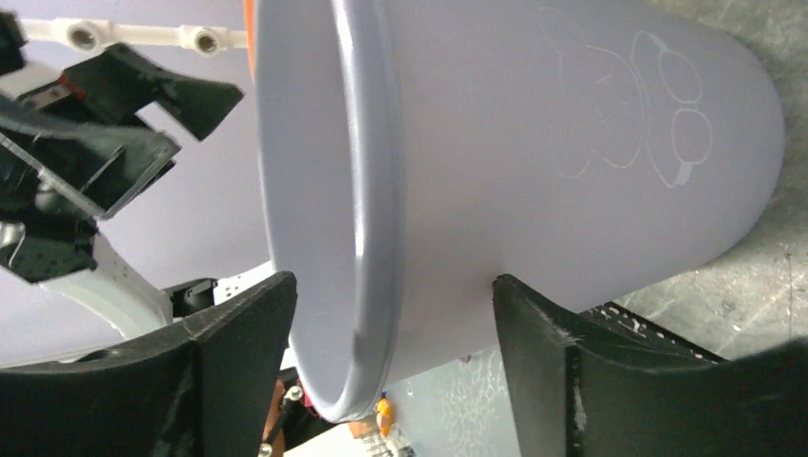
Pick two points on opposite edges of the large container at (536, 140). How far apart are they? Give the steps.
Real span ≈ 32.0 cm
Edges: (268, 212), (776, 181)
Apparent span = √((776 - 268)² + (212 - 181)²) = 509 px
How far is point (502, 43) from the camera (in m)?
0.134
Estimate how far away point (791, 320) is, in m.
0.248
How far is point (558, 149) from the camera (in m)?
0.144
